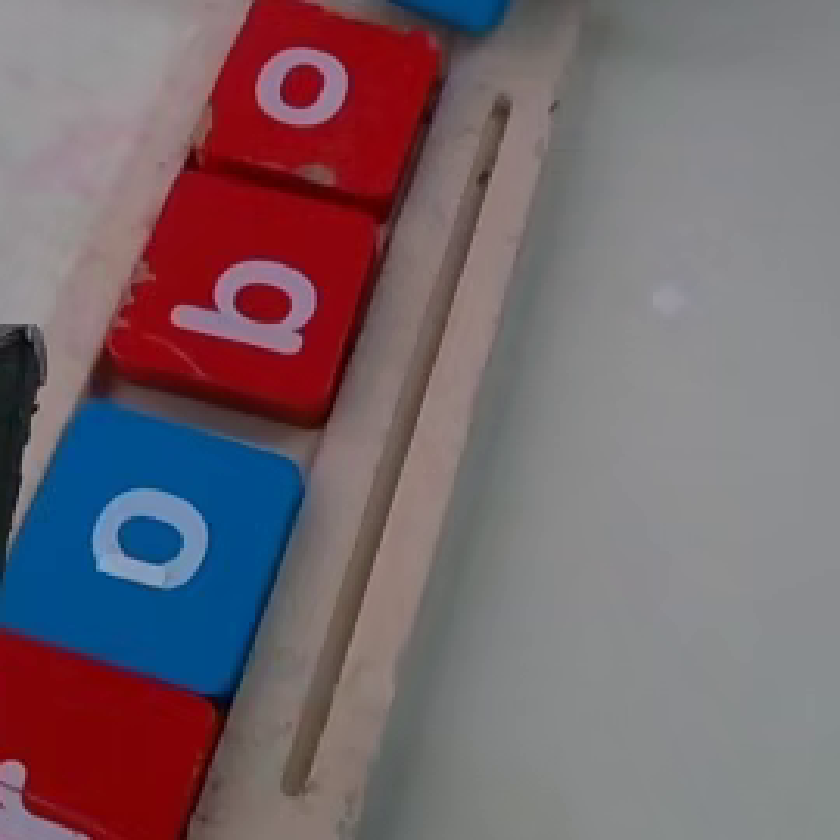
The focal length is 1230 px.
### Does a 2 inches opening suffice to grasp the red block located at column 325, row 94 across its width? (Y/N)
Y

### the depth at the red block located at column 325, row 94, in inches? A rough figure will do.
approx. 7 inches

